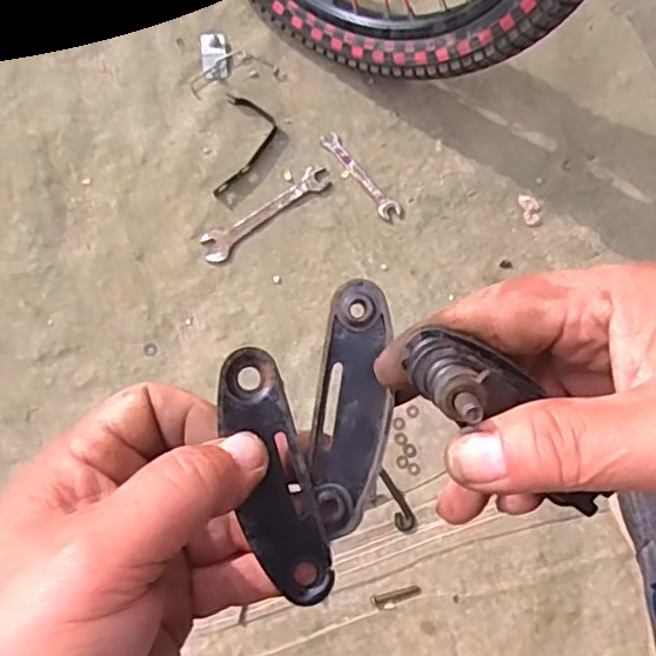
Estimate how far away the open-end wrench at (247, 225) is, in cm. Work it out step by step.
Edge pixels: (204, 255), (329, 175)
True size parallel to the image plane ≈ 15.4 cm
Apparent size = √((329 − 204)² + (255 − 175)²) = 148 px
Focal length ≈ 700 px
Distance from the camera = focal length × true size / apparent size = 700 × 15.4 / 148 = 72.8 cm
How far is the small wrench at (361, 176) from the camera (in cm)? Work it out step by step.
Edge pixels: (324, 136), (401, 220)
True size parallel to the image plane ≈ 11.9 cm
Apparent size = √((401 − 324)² + (220 − 136)²) = 114 px
Distance from the camera = focal length × true size / apparent size = 700 × 11.9 / 114 = 73.1 cm
